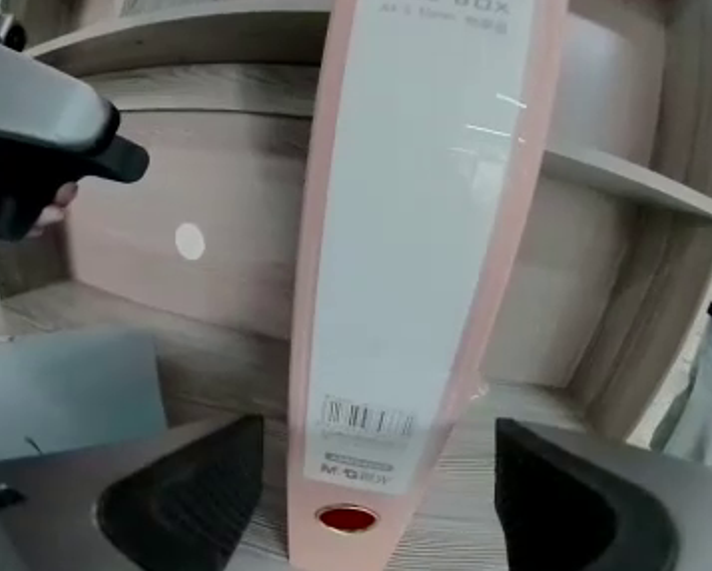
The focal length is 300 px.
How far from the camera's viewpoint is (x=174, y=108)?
1.004ft

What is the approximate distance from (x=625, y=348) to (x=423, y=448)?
328 millimetres

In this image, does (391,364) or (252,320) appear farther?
(252,320)

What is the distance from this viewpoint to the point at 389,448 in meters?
0.10

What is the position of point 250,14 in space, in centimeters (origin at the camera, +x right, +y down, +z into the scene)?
(-7.7, -18.9, 16.2)

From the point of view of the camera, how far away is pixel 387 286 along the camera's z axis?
0.08 meters

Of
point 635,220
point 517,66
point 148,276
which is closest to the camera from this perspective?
point 517,66

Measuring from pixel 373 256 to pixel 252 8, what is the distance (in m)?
0.21

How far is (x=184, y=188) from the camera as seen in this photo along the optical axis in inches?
13.71

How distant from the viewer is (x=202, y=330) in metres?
0.39

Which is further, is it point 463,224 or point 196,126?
point 196,126

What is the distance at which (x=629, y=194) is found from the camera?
0.732 feet

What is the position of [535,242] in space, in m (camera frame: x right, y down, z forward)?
(0.205, -0.048, 0.310)

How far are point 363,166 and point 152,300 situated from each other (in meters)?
0.47

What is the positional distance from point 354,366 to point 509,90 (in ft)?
0.29

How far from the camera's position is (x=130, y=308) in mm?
400

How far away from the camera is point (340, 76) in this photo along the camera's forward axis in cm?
6.4

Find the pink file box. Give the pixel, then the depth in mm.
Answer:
(417, 164), 69 mm
